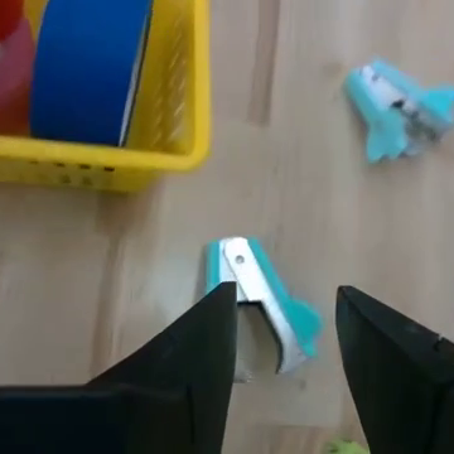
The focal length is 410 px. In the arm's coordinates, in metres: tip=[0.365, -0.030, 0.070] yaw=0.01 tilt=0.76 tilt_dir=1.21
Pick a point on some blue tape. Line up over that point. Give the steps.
Blue tape: at (90, 63)
Spot straight below the gripper: (227, 327)
Gap right in the image ≈ -0.057 m
Gap up in the image ≈ 0.061 m
Image right, in the arm's axes = (cos(yaw), sin(yaw)) = (cos(0.01), sin(0.01)) = (1.000, 0.010)
Image up, in the arm's axes = (-sin(yaw), cos(yaw)) = (-0.010, 1.000)
Move = gap right × image right + gap up × image up = -0.057 × (1.000, 0.010) + 0.061 × (-0.010, 1.000) = (-0.058, 0.060) m
Goal = tip + move = (0.365, -0.030) + (-0.058, 0.060) = (0.307, 0.030) m
Distance to move = √((-0.058)² + 0.060²) = 0.083 m
Already lined up (within 0.02 m)? 0.083 ≥ 0.02, so no
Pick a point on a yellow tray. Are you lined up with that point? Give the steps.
Yellow tray: at (160, 157)
Spot straight below the gripper: (227, 327)
Gap right in the image ≈ -0.037 m
Gap up in the image ≈ 0.036 m
Image right, in the arm's axes = (cos(yaw), sin(yaw)) = (cos(0.01), sin(0.01)) = (1.000, 0.010)
Image up, in the arm's axes = (-sin(yaw), cos(yaw)) = (-0.010, 1.000)
Move = gap right × image right + gap up × image up = -0.037 × (1.000, 0.010) + 0.036 × (-0.010, 1.000) = (-0.037, 0.036) m
Goal = tip + move = (0.365, -0.030) + (-0.037, 0.036) = (0.328, 0.006) m
Distance to move = √((-0.037)² + 0.036²) = 0.052 m
Lined up (within 0.02 m)? 0.052 ≥ 0.02, so no
